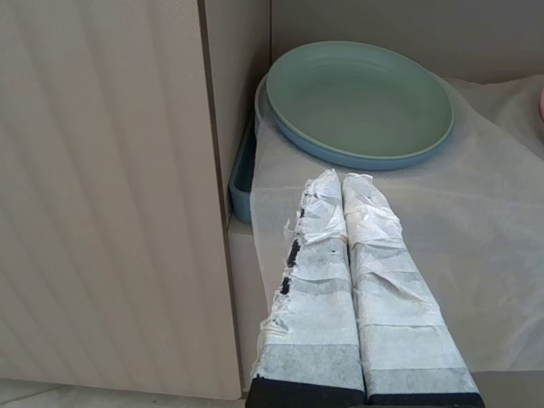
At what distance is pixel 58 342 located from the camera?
0.56 meters

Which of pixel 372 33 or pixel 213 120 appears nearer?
pixel 213 120

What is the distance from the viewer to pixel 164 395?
697 mm

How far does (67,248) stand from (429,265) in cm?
34.4

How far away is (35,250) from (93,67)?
0.726 ft

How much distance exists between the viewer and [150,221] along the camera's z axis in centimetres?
39.7

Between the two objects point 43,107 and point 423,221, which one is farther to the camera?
point 423,221

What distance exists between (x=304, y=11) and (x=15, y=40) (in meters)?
0.43

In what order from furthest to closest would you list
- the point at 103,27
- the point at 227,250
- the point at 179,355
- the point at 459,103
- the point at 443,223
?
the point at 179,355
the point at 459,103
the point at 227,250
the point at 443,223
the point at 103,27

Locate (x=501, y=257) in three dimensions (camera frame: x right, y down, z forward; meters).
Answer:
(0.210, 0.049, 0.389)

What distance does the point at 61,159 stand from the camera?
36.1 centimetres

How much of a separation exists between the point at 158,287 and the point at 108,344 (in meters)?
0.15

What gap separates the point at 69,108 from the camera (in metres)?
0.33

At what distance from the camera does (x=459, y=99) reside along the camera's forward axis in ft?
1.62

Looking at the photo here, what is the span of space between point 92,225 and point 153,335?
0.18m

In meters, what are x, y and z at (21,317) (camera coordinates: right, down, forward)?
(-0.287, 0.131, 0.525)

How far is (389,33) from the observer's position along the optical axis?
2.056ft

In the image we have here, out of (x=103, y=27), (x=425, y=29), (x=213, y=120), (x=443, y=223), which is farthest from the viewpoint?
(x=425, y=29)

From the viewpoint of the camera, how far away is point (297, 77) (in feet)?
1.57

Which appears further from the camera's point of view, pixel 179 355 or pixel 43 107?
pixel 179 355

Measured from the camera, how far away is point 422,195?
0.39m

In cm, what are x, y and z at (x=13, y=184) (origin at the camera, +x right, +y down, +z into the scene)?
(-21.5, -1.6, 38.6)

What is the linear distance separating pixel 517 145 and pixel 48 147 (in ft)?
1.40
